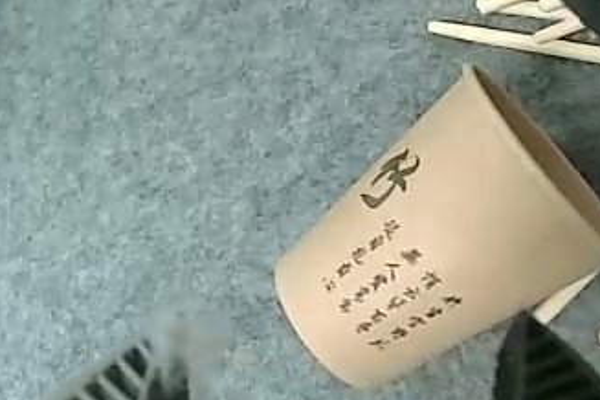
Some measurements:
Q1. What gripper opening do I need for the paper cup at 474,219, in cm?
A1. 5.7 centimetres

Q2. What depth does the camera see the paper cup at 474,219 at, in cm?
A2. 22.0 centimetres

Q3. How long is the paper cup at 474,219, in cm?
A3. 10.5 centimetres

